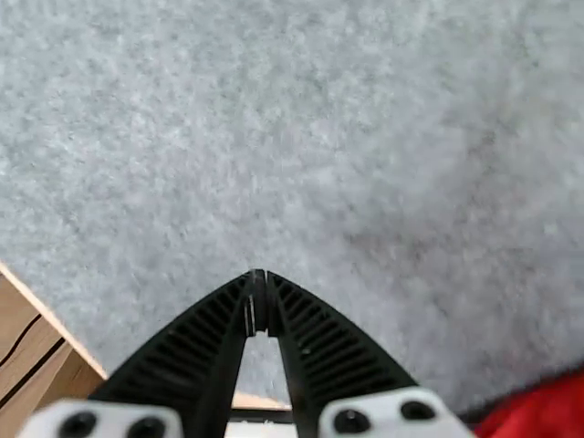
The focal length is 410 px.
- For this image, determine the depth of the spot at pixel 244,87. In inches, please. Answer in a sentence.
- The z-distance from the camera to the spot at pixel 244,87 is 6.2 inches.
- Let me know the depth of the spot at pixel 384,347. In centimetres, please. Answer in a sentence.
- In camera coordinates, the spot at pixel 384,347 has a depth of 21.9 centimetres.
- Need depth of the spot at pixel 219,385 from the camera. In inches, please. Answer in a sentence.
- From where the picture was taken, the spot at pixel 219,385 is about 3.6 inches away.
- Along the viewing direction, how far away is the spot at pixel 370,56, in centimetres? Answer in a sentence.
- Along the camera's viewing axis, the spot at pixel 370,56 is 15.4 centimetres out.
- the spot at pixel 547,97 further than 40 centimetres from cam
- no
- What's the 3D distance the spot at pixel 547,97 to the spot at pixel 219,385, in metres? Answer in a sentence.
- The Euclidean distance from the spot at pixel 547,97 to the spot at pixel 219,385 measures 0.159 metres.
